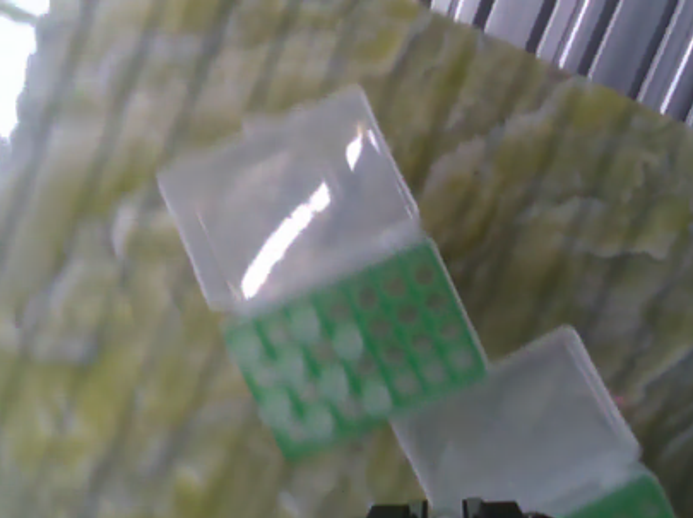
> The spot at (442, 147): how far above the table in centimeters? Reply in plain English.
Its height is 0.0cm.
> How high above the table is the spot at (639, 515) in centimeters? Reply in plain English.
Its height is 13.2cm.
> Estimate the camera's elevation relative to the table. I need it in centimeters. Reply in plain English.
The camera is at 54.3cm.
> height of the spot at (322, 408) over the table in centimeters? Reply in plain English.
Its height is 13.9cm.
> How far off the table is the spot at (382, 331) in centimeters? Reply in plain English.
Its height is 13.7cm.
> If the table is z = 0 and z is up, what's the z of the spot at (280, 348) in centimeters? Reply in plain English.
Its height is 13.8cm.
